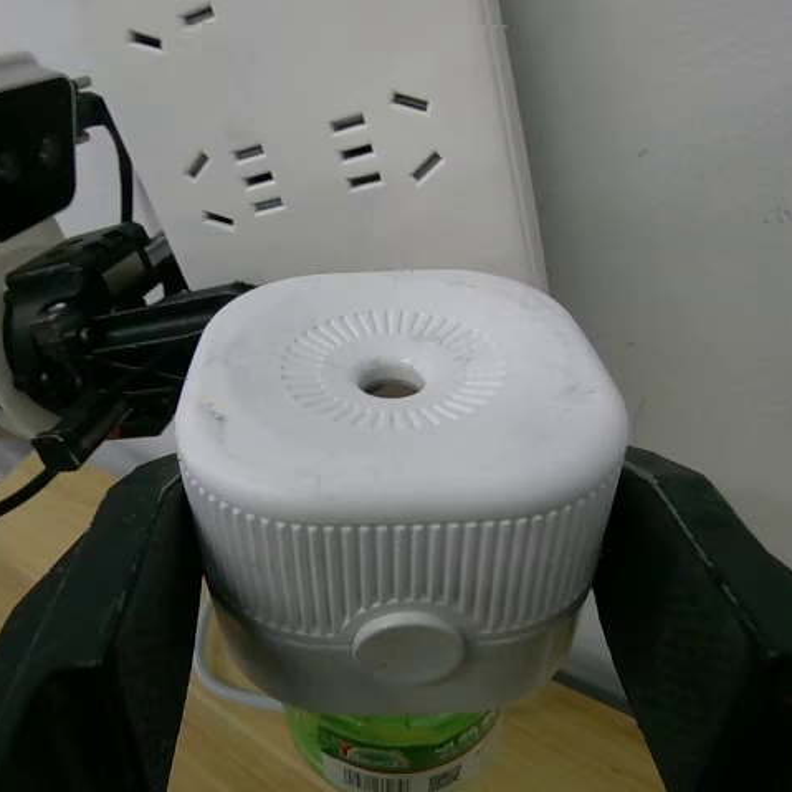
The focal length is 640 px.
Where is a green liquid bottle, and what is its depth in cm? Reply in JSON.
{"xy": [394, 749], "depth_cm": 9.2}
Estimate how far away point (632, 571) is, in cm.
8.1
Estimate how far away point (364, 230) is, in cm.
14.9
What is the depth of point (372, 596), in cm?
7.1
